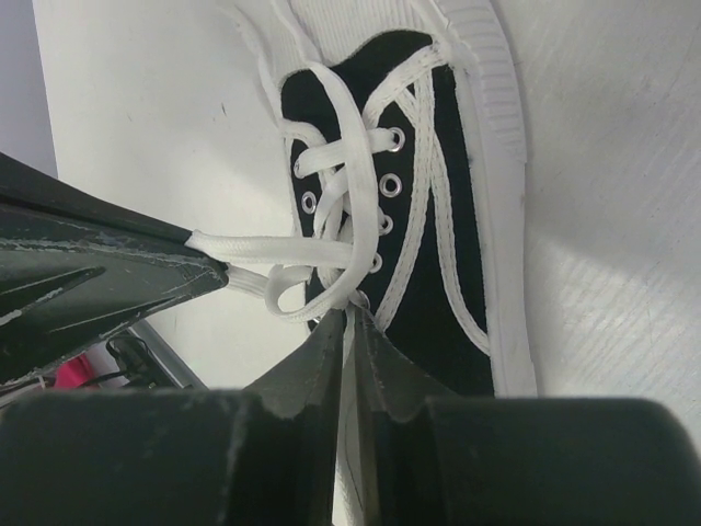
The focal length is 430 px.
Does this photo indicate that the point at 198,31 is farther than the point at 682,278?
Yes

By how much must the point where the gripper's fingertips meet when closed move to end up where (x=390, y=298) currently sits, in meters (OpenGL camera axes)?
(0.015, 0.007, -0.001)

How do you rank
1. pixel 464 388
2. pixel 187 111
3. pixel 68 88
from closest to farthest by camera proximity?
pixel 464 388 < pixel 187 111 < pixel 68 88

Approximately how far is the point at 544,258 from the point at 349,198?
0.083 metres

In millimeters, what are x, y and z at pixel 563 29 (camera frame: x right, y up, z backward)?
(73, 82, -145)

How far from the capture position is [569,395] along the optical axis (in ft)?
0.605

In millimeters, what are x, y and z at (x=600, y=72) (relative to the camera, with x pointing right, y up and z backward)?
(84, 66, -142)

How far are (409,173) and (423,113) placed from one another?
2.0cm

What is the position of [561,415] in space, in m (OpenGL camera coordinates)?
(0.016, -0.011, -0.032)

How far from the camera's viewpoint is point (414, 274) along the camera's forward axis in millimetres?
151

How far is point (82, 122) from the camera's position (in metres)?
0.412

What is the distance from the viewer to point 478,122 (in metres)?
0.143

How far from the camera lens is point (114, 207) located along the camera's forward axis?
0.131 m

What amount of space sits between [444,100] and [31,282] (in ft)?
0.462

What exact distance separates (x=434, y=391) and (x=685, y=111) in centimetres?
12.6

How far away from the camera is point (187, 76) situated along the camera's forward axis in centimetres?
28.4

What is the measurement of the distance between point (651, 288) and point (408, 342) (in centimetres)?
9.0

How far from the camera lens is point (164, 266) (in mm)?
132

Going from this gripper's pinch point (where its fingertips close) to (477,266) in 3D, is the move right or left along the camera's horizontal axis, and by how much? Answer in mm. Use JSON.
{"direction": "right", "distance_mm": 45}

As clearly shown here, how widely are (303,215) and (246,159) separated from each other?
11.9cm

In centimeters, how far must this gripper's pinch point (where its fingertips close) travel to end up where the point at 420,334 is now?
2.7

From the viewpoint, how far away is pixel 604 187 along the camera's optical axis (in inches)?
5.99

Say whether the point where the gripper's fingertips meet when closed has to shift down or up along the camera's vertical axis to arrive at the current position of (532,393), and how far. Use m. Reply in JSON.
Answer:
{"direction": "down", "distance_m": 0.036}

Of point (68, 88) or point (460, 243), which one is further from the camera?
point (68, 88)

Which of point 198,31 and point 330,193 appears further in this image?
point 198,31

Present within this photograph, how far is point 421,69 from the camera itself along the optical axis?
140 mm

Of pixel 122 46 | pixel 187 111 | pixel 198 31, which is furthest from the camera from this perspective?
pixel 122 46
